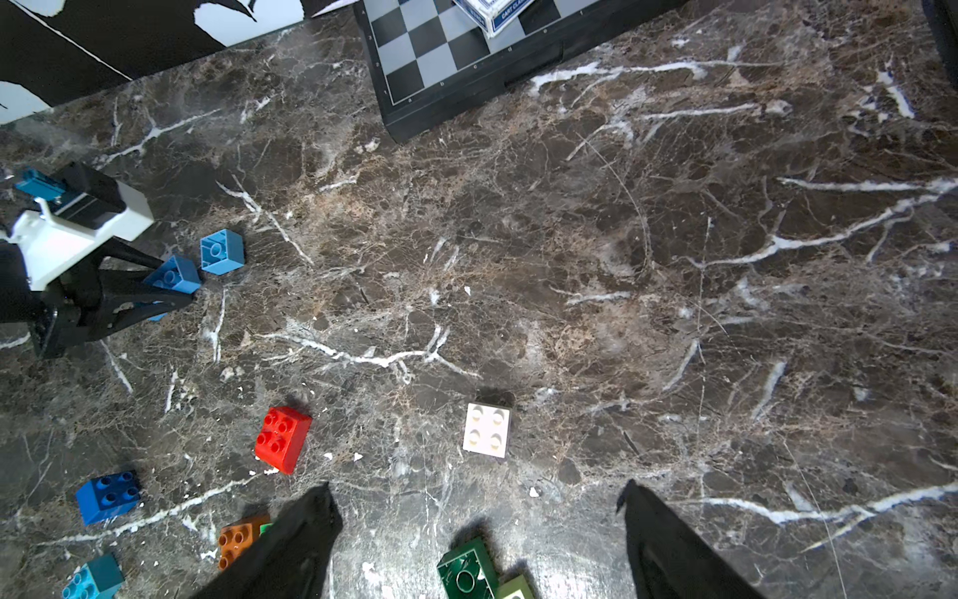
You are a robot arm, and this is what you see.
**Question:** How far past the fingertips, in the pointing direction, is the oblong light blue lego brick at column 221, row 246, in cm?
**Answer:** 26.2 cm

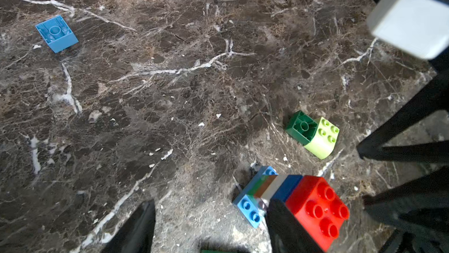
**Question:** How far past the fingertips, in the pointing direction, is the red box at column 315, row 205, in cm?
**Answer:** 3.2 cm

